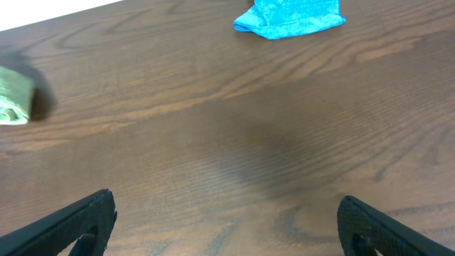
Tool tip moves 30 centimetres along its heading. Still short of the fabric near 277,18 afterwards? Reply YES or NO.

YES.

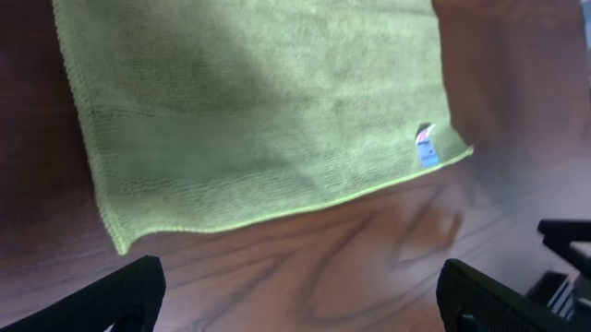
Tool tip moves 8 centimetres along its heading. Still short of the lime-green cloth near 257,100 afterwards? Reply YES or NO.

YES.

